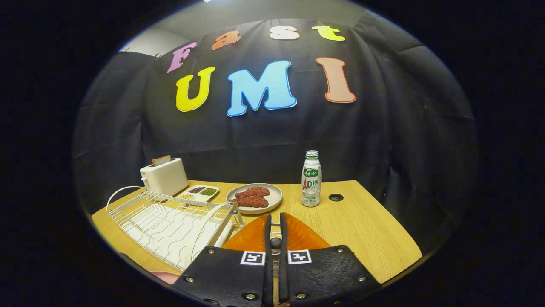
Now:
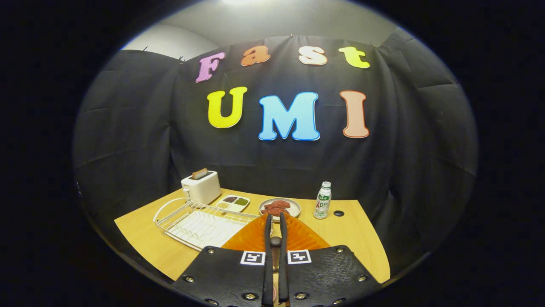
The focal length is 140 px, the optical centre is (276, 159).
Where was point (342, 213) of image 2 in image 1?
[340, 197]
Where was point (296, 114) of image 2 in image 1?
[268, 83]
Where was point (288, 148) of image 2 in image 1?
[261, 122]
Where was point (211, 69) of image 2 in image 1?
[182, 58]
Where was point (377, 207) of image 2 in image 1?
[380, 189]
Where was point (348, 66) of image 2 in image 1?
[322, 39]
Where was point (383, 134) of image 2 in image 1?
[372, 101]
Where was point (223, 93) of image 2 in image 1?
[191, 76]
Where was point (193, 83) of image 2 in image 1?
[165, 74]
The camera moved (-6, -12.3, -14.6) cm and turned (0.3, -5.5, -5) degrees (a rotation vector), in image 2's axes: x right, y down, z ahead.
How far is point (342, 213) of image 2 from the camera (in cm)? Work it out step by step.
Same point in image 1: (340, 197)
Lens distortion: too large to triangulate
Estimated depth ~ 57.0 cm
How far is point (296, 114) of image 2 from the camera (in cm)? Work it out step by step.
Same point in image 1: (268, 83)
Lens distortion: too large to triangulate
Estimated depth ~ 70.2 cm
